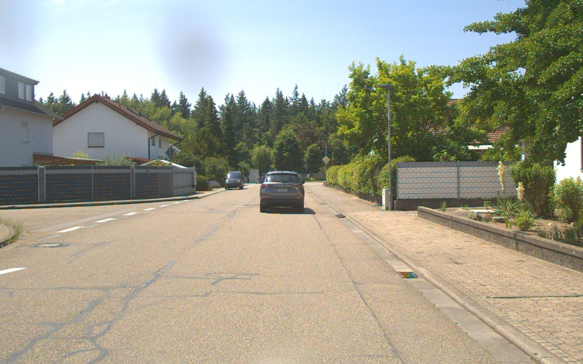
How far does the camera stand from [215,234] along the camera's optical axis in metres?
14.0

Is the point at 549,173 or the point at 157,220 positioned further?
the point at 157,220

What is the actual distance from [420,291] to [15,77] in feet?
125

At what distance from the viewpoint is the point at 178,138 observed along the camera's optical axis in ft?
208

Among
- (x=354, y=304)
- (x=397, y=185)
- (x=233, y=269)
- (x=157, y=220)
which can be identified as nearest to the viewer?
(x=354, y=304)

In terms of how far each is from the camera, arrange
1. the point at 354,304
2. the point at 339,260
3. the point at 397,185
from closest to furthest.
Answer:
1. the point at 354,304
2. the point at 339,260
3. the point at 397,185

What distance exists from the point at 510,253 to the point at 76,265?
7.57m

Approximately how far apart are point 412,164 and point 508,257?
1313 centimetres

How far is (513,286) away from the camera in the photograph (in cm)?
751

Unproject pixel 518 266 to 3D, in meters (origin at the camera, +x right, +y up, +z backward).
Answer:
(3.56, -1.27, -8.88)

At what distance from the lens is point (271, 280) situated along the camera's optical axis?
8098 millimetres

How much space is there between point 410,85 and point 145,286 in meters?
20.2

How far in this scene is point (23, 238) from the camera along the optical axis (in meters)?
13.8

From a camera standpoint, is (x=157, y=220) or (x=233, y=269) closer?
(x=233, y=269)

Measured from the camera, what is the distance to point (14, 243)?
12.8 meters

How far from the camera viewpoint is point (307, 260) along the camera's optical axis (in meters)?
10.00

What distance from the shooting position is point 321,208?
25196 mm

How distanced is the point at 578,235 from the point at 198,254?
753 cm

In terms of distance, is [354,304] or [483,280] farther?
[483,280]

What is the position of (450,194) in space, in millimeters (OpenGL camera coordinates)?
(6418, -481, -22805)

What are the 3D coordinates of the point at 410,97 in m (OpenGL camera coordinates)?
(5.49, 3.73, -26.13)

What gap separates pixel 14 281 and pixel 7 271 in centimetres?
81

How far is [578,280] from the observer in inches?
303
